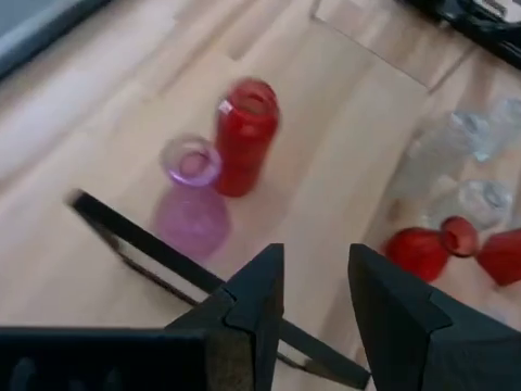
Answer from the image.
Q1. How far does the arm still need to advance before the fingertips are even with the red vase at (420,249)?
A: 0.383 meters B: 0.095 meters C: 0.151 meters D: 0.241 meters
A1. D: 0.241 meters

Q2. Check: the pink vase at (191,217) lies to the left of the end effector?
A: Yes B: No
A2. A: Yes

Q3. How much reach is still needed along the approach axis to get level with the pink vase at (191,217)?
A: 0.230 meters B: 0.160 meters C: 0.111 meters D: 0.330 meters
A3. B: 0.160 meters

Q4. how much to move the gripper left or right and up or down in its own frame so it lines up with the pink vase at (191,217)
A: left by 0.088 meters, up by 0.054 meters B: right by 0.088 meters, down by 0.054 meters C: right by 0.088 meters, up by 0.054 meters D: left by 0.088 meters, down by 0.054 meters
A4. D: left by 0.088 meters, down by 0.054 meters

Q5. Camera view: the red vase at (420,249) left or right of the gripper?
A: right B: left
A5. A: right

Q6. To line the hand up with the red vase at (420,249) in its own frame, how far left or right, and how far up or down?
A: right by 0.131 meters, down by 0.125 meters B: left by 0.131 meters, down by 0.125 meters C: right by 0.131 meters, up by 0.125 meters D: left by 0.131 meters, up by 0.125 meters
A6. A: right by 0.131 meters, down by 0.125 meters

